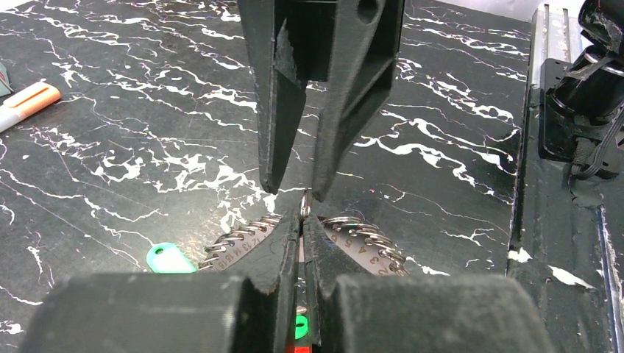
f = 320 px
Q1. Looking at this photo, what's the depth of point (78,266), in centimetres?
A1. 22.7 centimetres

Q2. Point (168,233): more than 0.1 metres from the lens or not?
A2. yes

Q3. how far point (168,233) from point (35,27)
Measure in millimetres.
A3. 409 millimetres

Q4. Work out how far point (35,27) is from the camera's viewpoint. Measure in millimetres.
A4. 432 millimetres

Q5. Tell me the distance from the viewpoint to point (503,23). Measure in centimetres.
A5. 50.5 centimetres

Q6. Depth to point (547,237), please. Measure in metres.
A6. 0.263 metres

